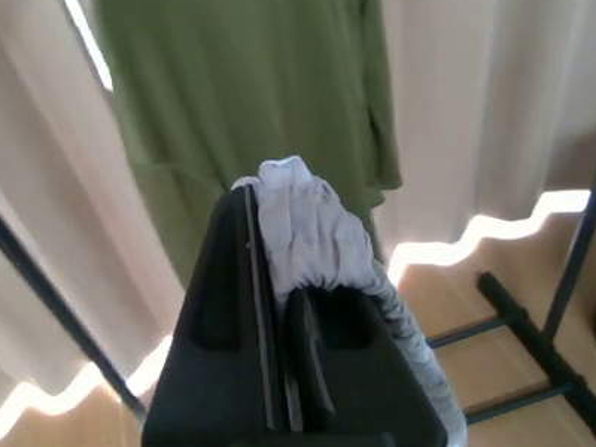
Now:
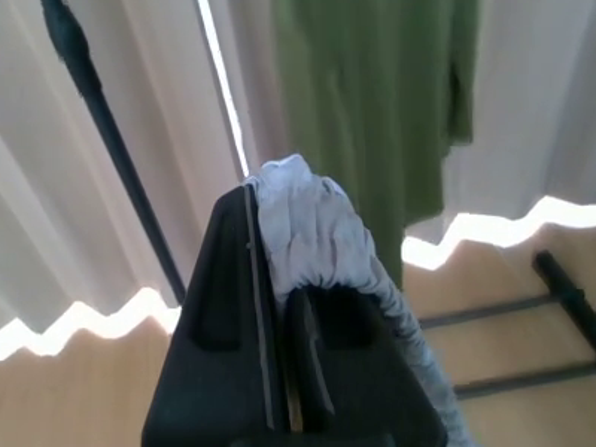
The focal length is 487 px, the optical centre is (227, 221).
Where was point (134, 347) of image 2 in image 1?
[83, 421]
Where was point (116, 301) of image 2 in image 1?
[61, 376]
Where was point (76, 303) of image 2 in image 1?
[21, 384]
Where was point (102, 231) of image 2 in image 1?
[33, 311]
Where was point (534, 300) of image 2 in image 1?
[482, 324]
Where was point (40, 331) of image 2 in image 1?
out of view
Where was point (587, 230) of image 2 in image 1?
[523, 239]
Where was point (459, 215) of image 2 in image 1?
[399, 246]
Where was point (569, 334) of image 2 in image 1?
[520, 356]
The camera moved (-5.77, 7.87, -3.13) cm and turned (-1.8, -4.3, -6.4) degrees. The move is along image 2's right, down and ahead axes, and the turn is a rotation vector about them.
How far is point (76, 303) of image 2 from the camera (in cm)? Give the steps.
In image 1: (21, 384)
Lens distortion: small
Without the rotation = (21, 384) rotated by (1.8, 4.3, 6.4) degrees = (49, 342)
Parallax in y = 342 − 303 = 39 px
Pixels from centre = 342 − 221 = 121 px
Depth = (focal length × move down − pixels from centre × move ahead) ÷ parallax = (487 × 7.87 − 121 × (-3.13)) ÷ 39 = (3832.69 − (-378.73)) ÷ 39 = 4211.42 ÷ 39 = 108.0 cm
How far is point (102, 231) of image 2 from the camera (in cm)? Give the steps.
In image 1: (33, 311)
Lens distortion: small
Without the rotation = (33, 311) rotated by (1.8, 4.3, 6.4) degrees = (67, 274)
Parallax in y = 274 − 231 = 43 px
Pixels from centre = 274 − 221 = 53 px
Depth = (focal length × move down − pixels from centre × move ahead) ÷ parallax = (487 × 7.87 − 53 × (-3.13)) ÷ 43 = (3832.69 − (-165.89)) ÷ 43 = 3998.58 ÷ 43 = 93.0 cm
